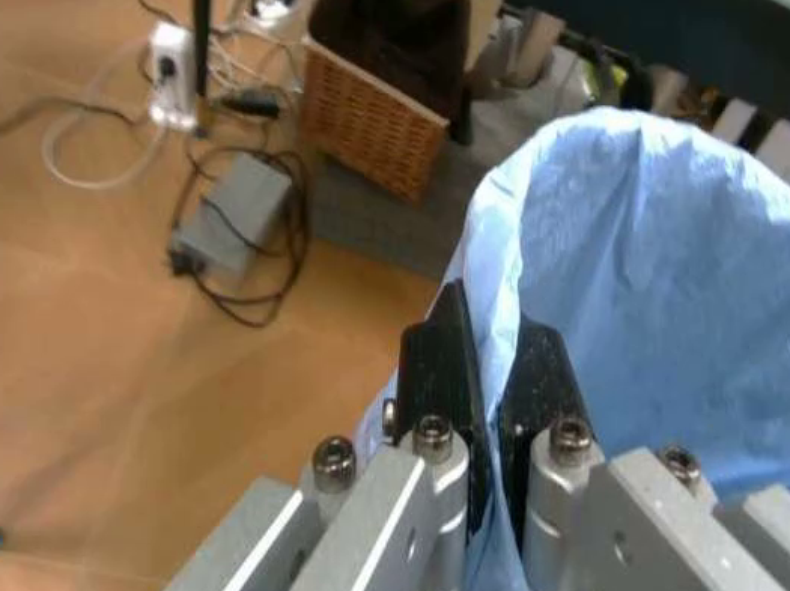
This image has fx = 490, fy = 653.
### how wide would u say the wicker basket is
Use millimeters. No need to be exact. Number only.
171

